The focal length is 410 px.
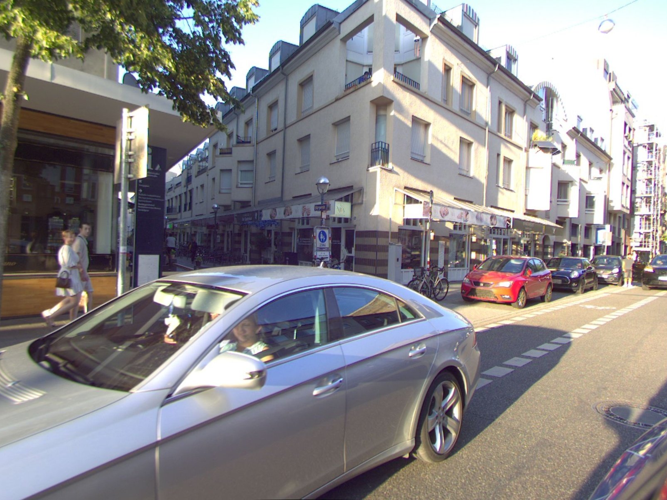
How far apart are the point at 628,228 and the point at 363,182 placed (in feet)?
149

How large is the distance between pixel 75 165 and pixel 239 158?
18947 millimetres

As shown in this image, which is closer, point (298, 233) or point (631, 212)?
point (298, 233)

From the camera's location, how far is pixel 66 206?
1559cm

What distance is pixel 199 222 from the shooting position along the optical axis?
1275 inches

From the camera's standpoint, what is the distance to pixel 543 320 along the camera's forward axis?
9680 millimetres

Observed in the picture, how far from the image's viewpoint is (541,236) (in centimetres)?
2745

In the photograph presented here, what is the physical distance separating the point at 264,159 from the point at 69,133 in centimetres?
1704

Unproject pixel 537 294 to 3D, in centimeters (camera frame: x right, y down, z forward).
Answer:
(607, 127, 1280)

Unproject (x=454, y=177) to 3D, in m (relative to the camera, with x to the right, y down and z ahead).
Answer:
(5.34, -3.10, 18.74)

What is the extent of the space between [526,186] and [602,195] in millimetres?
15841

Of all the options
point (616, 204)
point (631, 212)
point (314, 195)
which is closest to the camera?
point (314, 195)

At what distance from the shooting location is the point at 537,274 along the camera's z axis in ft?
41.9

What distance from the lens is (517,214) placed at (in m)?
24.9

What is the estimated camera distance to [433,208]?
15.0 m

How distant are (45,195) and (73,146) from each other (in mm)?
9808

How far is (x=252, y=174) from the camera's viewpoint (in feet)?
86.3

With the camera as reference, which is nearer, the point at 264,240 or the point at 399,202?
the point at 399,202

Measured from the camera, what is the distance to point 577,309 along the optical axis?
38.4ft

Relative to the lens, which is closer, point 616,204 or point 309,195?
point 309,195

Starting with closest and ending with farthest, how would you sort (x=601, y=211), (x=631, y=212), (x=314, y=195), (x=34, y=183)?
(x=34, y=183), (x=314, y=195), (x=601, y=211), (x=631, y=212)

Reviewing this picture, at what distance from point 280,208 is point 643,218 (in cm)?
5059

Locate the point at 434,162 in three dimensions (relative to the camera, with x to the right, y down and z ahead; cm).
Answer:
(414, -352, 1746)
